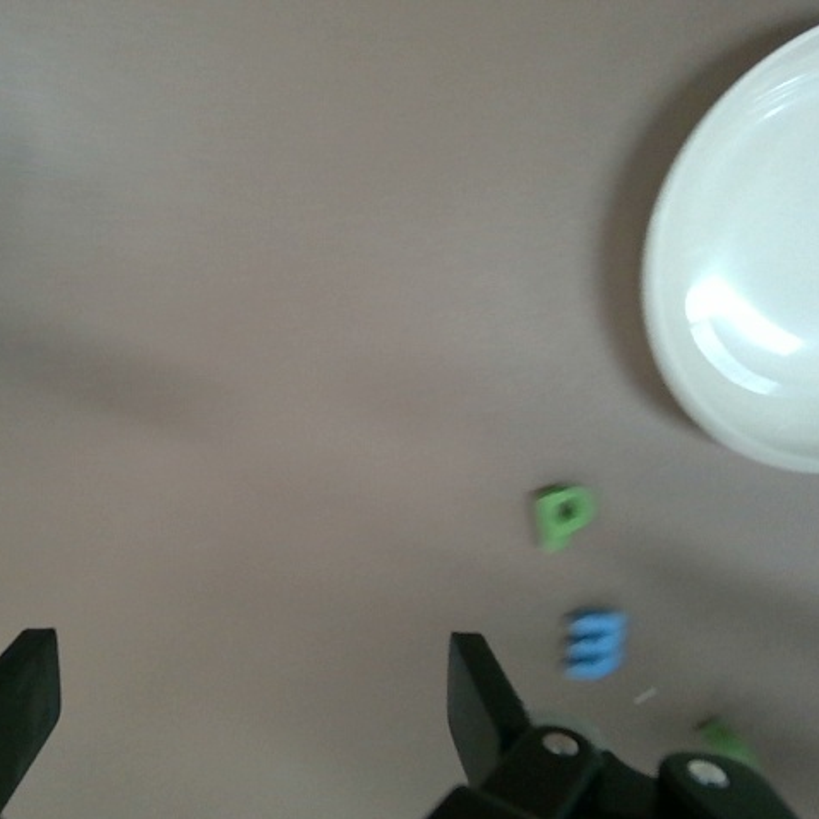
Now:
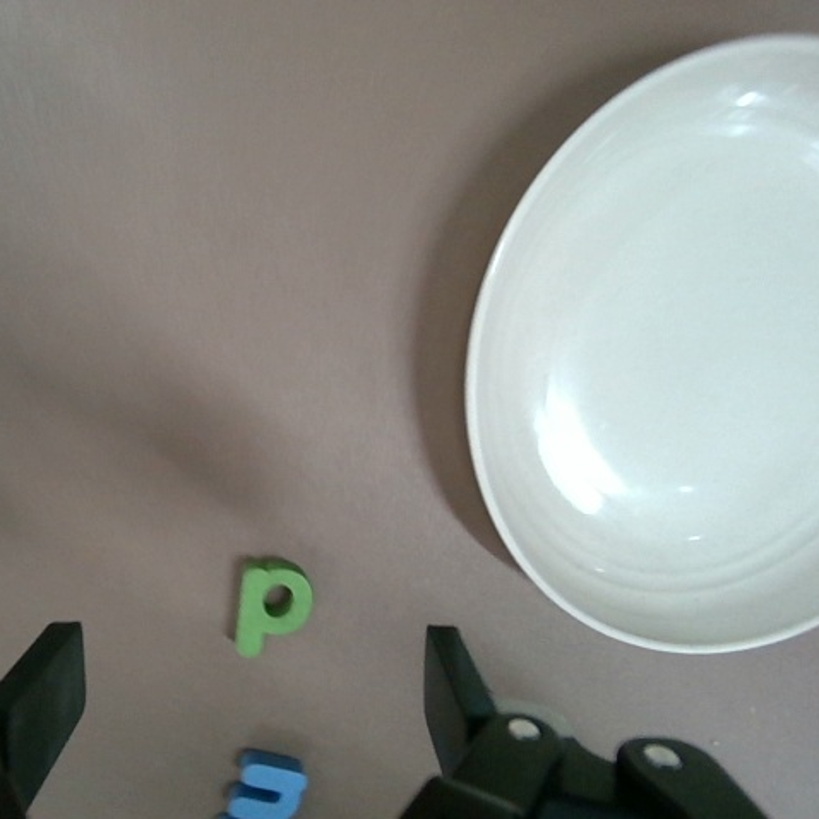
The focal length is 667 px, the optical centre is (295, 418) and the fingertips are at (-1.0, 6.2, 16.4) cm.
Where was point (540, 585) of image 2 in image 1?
[747, 448]
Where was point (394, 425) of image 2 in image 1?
[590, 348]
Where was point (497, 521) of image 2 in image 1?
[701, 406]
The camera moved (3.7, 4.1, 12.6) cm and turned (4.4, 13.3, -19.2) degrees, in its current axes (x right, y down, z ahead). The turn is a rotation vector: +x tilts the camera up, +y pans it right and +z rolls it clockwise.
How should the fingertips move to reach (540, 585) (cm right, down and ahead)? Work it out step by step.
Match in image 1: (747, 448)
Lens distortion: small, but the parallax is too slight for a reliable depth
Depth ≈ 21.1 cm
Right of the camera = (x - centre x) · depth / focal length = (540 - 295) · 21.1 / 667 = 7.8 cm
Down from the camera = (y - centre y) · depth / focal length = (585 - 418) · 21.1 / 667 = 5.3 cm
Offset = (right, down, depth) - fingertips = (7.8, 5.3, 21.1) - (-1.0, 6.2, 16.4) = (8.8, -0.9, 4.7) cm
If I closed now, would that point be between the fingertips? no
